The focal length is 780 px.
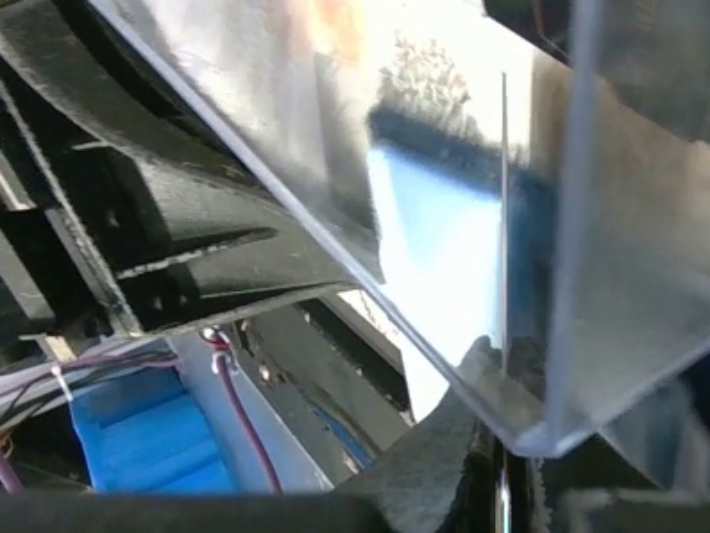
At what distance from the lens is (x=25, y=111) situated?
21.9 cm

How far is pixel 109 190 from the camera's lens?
238 millimetres

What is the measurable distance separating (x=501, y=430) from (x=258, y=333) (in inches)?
14.47

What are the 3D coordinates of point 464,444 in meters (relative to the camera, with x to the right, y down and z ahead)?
(0.013, 0.022, 0.094)

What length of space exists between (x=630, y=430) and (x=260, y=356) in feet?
1.127

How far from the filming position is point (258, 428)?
0.593 m

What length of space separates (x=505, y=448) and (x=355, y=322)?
213 mm

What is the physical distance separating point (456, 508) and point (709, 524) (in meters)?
0.043

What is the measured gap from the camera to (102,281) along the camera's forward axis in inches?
9.54

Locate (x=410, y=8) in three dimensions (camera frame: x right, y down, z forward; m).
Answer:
(0.013, -0.059, 0.178)

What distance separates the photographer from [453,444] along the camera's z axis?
0.094m

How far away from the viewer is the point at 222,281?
0.824 feet

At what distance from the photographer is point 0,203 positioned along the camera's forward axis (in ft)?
0.769

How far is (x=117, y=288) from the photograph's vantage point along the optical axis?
0.240 metres

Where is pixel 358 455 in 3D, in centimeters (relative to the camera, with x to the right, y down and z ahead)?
(0.3, 8.7, 36.5)

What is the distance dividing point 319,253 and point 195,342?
50.6cm

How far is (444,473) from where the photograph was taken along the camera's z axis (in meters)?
0.084
